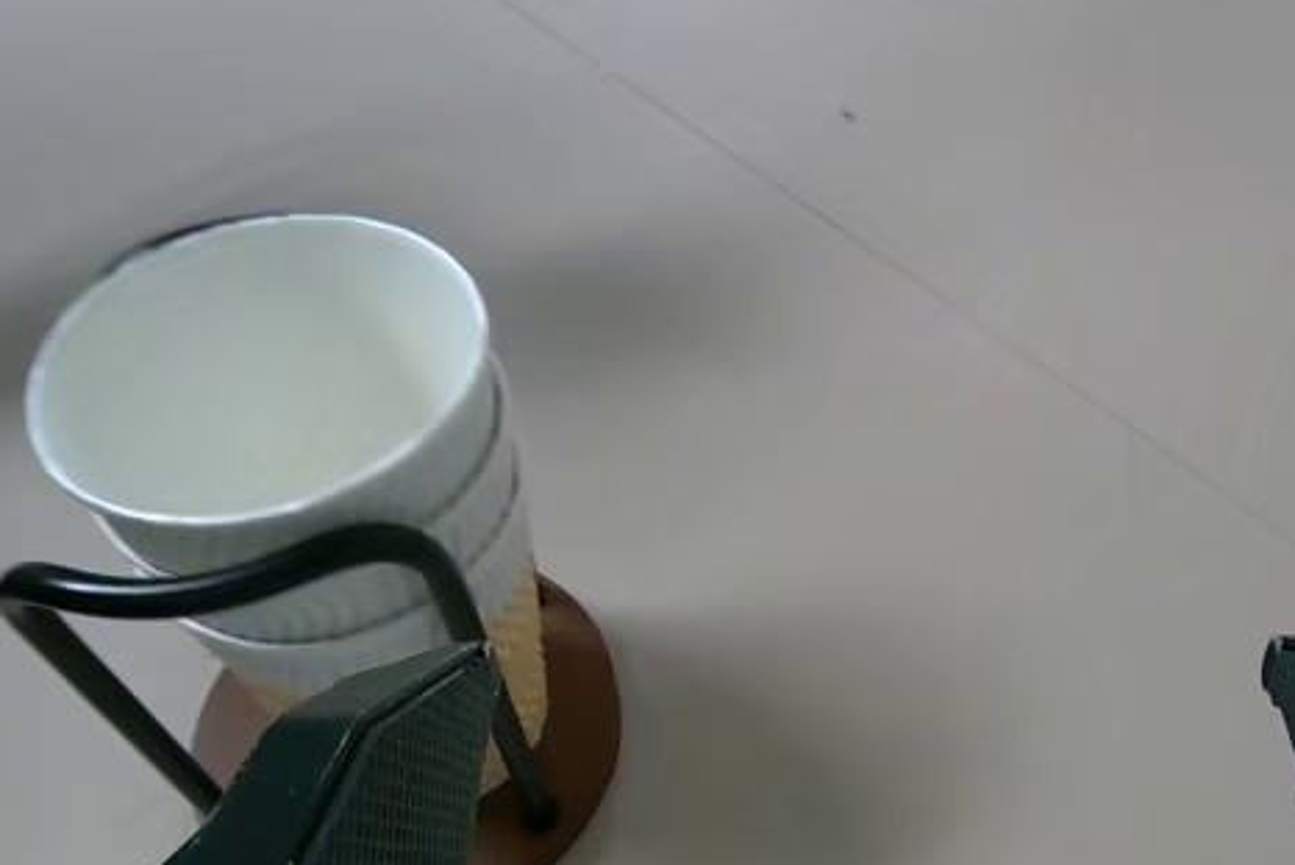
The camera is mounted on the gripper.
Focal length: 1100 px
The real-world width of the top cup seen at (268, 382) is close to 7.1 cm.
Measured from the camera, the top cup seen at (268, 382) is 19.4 cm away.
